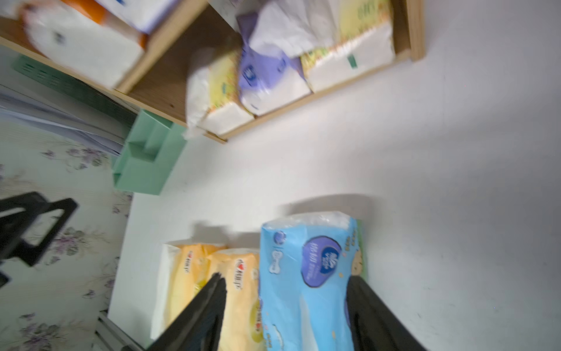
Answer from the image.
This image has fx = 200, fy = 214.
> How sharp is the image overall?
Soft and somewhat blurry
> How much is the distance from the spot at pixel [149, 232] to the blue pack at [310, 273]?
449 mm.
> What depth would a depth sensor at the camera report for the spot at pixel [335, 119]?
248 mm.
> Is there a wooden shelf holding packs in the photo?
Yes, a wooden shelf at the top holds several packs.
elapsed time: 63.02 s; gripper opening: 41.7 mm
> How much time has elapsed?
63.02 s
> How far from the camera would you say the blue pack at [310, 273] is?
184 mm.
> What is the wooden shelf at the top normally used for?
It is used for storing or displaying items.
> Estimate the distance from the camera to the spot at pixel [290, 271].
194 mm.
